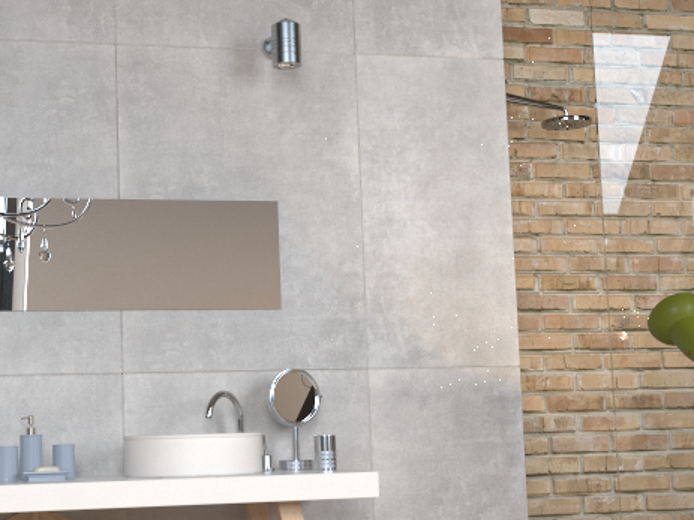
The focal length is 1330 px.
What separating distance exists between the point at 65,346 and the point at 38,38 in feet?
3.45

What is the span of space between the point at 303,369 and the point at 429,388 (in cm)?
47

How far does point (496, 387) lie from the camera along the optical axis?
4.81 metres

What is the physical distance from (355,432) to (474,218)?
0.90 meters

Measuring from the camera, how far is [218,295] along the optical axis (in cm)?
452

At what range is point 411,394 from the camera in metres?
4.70

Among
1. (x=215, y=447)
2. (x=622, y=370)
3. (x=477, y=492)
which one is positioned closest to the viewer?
(x=215, y=447)

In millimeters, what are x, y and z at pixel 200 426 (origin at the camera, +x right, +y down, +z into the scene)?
(-495, 561, 4445)

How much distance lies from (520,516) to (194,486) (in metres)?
1.43

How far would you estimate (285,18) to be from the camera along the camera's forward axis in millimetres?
4535

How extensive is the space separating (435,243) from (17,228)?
1.48 meters

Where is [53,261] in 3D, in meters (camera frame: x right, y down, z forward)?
(-0.98, 0.00, 4.35)

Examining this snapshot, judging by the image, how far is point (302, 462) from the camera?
4.37 m

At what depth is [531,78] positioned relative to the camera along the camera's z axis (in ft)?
18.0

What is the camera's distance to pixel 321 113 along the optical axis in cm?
474

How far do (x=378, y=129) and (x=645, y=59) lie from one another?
3.08 feet

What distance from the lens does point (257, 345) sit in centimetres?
455

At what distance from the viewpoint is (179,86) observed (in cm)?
458

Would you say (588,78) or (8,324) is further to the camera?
(588,78)

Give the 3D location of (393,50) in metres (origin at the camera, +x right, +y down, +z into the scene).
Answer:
(0.16, -0.76, 4.86)

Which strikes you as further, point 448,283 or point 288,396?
point 448,283

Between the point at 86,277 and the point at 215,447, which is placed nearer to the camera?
the point at 215,447

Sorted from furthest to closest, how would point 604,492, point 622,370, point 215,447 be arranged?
1. point 604,492
2. point 622,370
3. point 215,447
